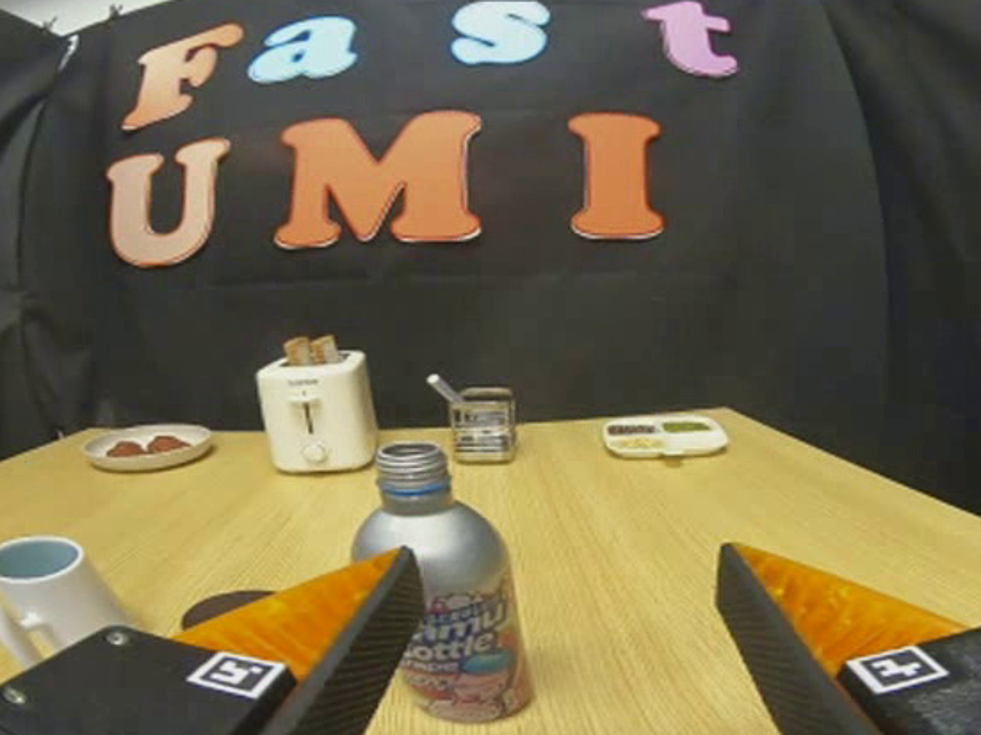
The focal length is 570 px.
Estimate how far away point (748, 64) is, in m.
0.958
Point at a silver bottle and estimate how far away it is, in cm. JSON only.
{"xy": [449, 591], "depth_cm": 21.3}
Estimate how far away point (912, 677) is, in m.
0.062
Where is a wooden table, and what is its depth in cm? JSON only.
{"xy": [627, 654], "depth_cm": 30.6}
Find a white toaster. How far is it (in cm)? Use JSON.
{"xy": [316, 410], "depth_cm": 71.8}
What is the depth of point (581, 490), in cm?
63.1
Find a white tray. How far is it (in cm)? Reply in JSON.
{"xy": [664, 436], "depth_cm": 76.1}
